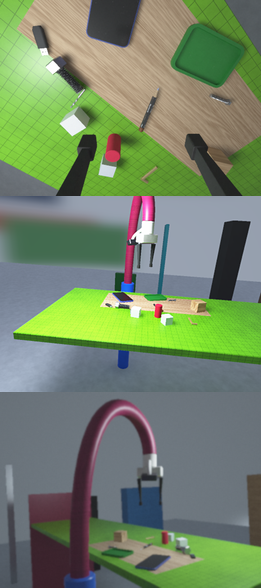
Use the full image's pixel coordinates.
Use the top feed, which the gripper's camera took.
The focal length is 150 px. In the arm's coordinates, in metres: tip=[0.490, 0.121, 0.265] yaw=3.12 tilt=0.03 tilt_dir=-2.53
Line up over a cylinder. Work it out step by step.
Cylinder: at (113, 148)
Spot straight below the gripper: (131, 76)
Gap right in the image ≈ -0.039 m
Gap up in the image ≈ -0.136 m
Image right, in the arm's axes = (cos(yaw), sin(yaw)) = (cos(3.12), sin(3.12)) = (-1.000, 0.022)
Image up, in the arm's axes = (-sin(yaw), cos(yaw)) = (-0.022, -1.000)
Move = gap right × image right + gap up × image up = -0.039 × (-1.000, 0.022) + (-0.136) × (-0.022, -1.000) = (0.042, 0.135) m
Target = tip + move = (0.490, 0.121) + (0.042, 0.135) = (0.532, 0.256) m
Distance to move = √(0.042² + 0.135²) = 0.141 m
Lined up to begin with (within 0.02 m)? 0.141 ≥ 0.02, so no
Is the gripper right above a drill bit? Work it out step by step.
Drill bit: at (78, 97)
Spot straight below the gripper: (131, 76)
Gap right in the image ≈ -0.109 m
Gap up in the image ≈ -0.041 m
Image right, in the arm's axes = (cos(yaw), sin(yaw)) = (cos(3.12), sin(3.12)) = (-1.000, 0.022)
Image up, in the arm's axes = (-sin(yaw), cos(yaw)) = (-0.022, -1.000)
Move = gap right × image right + gap up × image up = -0.109 × (-1.000, 0.022) + (-0.041) × (-0.022, -1.000) = (0.110, 0.039) m
Target = tip + move = (0.490, 0.121) + (0.110, 0.039) = (0.600, 0.160) m
Distance to move = √(0.110² + 0.039²) = 0.117 m
Lined up (within 0.02 m)? 0.117 ≥ 0.02, so no
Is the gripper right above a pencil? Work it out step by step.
Pencil: at (148, 111)
Spot straight below the gripper: (131, 76)
Gap right in the image ≈ 0.037 m
Gap up in the image ≈ -0.075 m
Image right, in the arm's axes = (cos(yaw), sin(yaw)) = (cos(3.12), sin(3.12)) = (-1.000, 0.022)
Image up, in the arm's axes = (-sin(yaw), cos(yaw)) = (-0.022, -1.000)
Move = gap right × image right + gap up × image up = 0.037 × (-1.000, 0.022) + (-0.075) × (-0.022, -1.000) = (-0.035, 0.076) m
Target = tip + move = (0.490, 0.121) + (-0.035, 0.076) = (0.455, 0.197) m
Distance to move = √((-0.035)² + 0.076²) = 0.084 m
Lined up (within 0.02 m)? 0.084 ≥ 0.02, so no
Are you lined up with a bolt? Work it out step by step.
Bolt: at (59, 69)
Spot straight below the gripper: (131, 76)
Gap right in the image ≈ -0.129 m
Gap up in the image ≈ 0.021 m
Image right, in the arm's axes = (cos(yaw), sin(yaw)) = (cos(3.12), sin(3.12)) = (-1.000, 0.022)
Image up, in the arm's axes = (-sin(yaw), cos(yaw)) = (-0.022, -1.000)
Move = gap right × image right + gap up × image up = -0.129 × (-1.000, 0.022) + 0.021 × (-0.022, -1.000) = (0.129, -0.024) m
Target = tip + move = (0.490, 0.121) + (0.129, -0.024) = (0.619, 0.097) m
Distance to move = √(0.129² + (-0.024)²) = 0.131 m
Lined up (within 0.02 m)? 0.131 ≥ 0.02, so no
